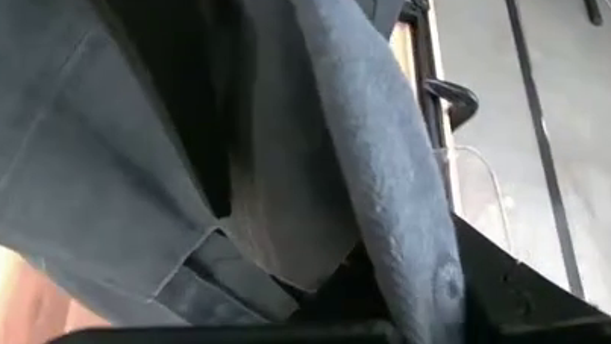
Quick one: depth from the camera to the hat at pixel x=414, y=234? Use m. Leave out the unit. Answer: 0.074
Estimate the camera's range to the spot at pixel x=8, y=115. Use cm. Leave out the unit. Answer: 14.4
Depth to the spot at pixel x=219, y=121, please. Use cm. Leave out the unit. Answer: 10.7
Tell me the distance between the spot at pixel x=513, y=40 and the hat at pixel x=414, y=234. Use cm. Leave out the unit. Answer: 240.2
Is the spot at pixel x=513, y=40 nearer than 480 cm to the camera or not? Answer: Yes
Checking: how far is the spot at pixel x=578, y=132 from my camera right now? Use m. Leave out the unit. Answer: 2.119
